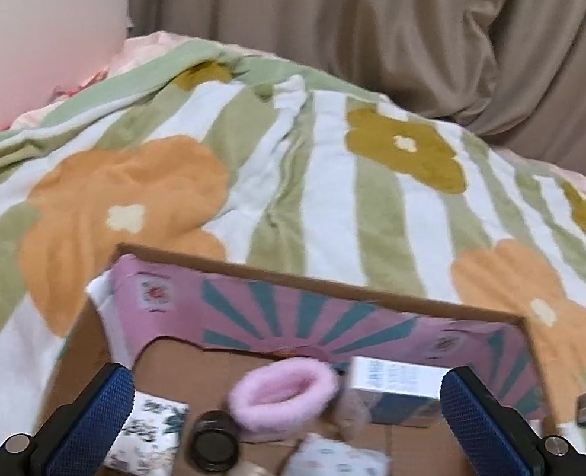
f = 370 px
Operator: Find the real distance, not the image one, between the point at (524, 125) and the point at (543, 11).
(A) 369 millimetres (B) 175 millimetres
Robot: (A) 369 millimetres
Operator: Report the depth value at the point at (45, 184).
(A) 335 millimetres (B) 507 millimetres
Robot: (A) 335 millimetres
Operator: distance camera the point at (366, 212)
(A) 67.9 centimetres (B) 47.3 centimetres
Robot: (B) 47.3 centimetres
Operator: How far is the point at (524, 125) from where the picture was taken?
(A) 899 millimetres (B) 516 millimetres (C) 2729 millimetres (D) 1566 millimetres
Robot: (A) 899 millimetres
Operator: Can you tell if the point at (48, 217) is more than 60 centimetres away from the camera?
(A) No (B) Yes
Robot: (A) No
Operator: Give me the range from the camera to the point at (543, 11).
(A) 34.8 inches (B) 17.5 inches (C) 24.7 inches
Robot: (C) 24.7 inches
